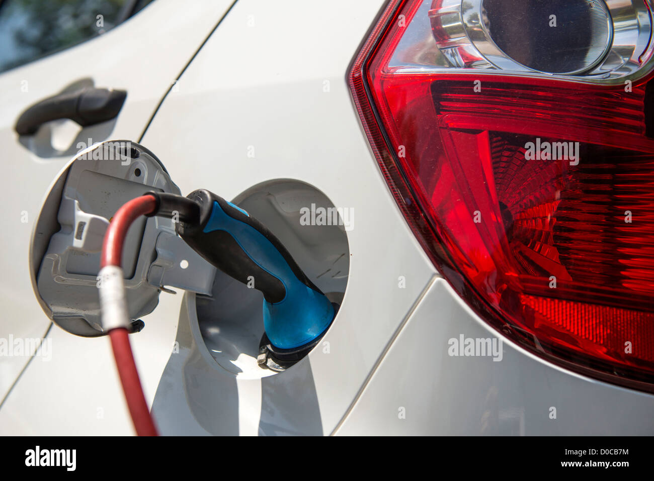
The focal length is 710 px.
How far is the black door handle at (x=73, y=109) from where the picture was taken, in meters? 0.815
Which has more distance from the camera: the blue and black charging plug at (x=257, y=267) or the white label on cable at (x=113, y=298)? blue and black charging plug
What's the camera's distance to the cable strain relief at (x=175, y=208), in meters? 0.576
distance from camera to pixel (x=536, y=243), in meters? 0.533
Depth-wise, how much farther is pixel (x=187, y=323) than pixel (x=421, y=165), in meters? 0.117
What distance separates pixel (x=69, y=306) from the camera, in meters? 0.633
